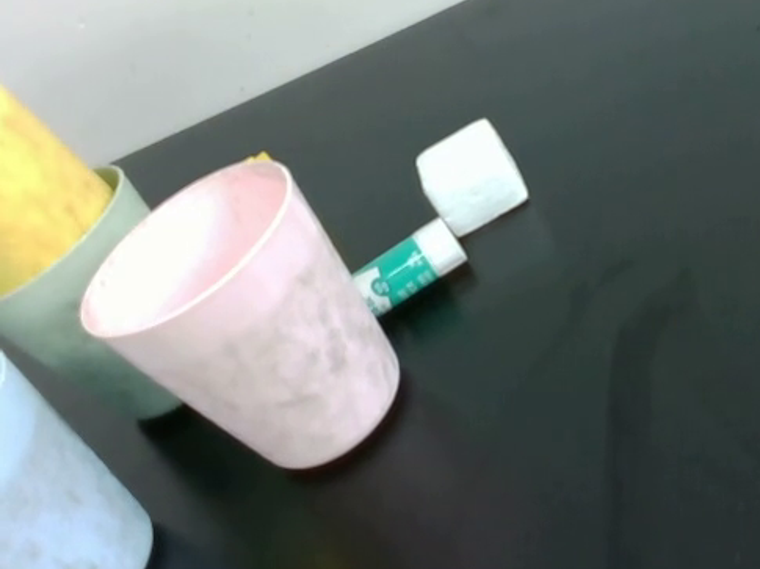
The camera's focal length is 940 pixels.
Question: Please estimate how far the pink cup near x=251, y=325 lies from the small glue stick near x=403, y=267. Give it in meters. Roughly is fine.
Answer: 0.09 meters.

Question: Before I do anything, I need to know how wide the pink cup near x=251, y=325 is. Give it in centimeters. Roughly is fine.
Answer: 6 centimeters.

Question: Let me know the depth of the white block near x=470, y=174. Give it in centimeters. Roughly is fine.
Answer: 34 centimeters.

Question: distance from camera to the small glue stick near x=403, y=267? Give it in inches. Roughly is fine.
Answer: 13 inches.

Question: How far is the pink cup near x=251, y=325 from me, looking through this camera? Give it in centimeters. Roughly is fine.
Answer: 25 centimeters.

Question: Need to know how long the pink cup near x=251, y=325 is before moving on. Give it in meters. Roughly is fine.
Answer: 0.10 meters.

